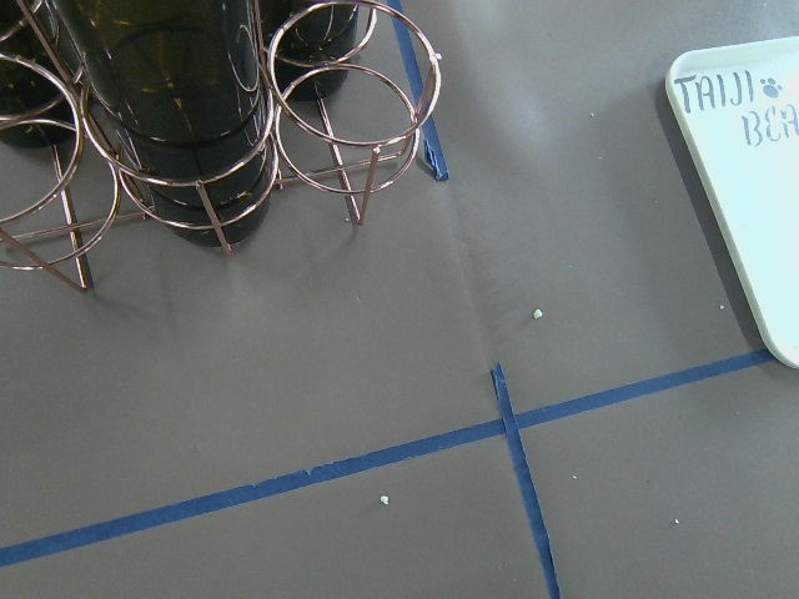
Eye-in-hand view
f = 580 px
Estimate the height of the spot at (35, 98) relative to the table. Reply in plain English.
It's 52 millimeters up.
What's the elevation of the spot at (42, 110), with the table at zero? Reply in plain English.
It's 54 millimeters up.
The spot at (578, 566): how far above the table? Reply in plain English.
It's 0 millimeters up.
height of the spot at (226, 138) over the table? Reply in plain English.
It's 119 millimeters up.
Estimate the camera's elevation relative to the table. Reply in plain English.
It's 372 millimeters up.
